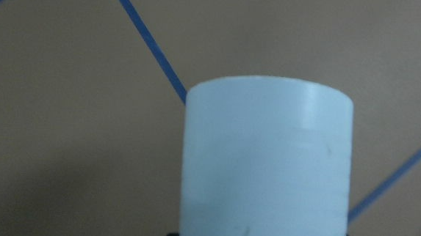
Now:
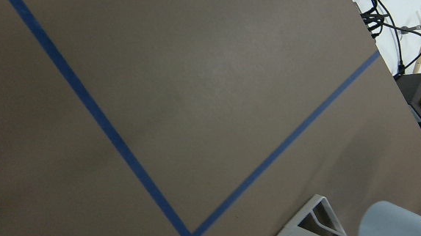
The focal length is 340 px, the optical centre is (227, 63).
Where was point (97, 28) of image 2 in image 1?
[207, 52]
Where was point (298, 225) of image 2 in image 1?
out of view
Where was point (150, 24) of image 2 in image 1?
[253, 48]
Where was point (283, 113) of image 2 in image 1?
[395, 143]
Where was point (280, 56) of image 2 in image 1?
[386, 80]
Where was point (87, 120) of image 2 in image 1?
hidden
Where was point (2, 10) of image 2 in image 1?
[132, 36]
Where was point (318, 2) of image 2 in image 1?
out of view
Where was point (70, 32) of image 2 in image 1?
[185, 55]
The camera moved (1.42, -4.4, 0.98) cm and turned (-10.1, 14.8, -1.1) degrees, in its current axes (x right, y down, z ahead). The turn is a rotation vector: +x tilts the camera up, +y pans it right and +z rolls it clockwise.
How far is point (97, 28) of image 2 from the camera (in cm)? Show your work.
Same point in image 1: (207, 52)
Lens distortion: small
Corrected for the turn = (207, 52) rotated by (10.1, -14.8, 1.1) degrees = (115, -13)
Shift in y = -13 - 28 = -41 px
Pixels from centre = -13 - 63 = -76 px
Depth = (focal length × move down - pixels from centre × move ahead) / shift = (340 × (-4.4) - (-76) × 0.98) / (-41) = (-1496 - (-74.48)) / (-41) = -1421.52 / (-41) = 34.7 cm
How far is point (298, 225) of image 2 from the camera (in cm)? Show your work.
Same point in image 1: out of view, so can't triangulate
Estimated depth ≈ 41.9 cm
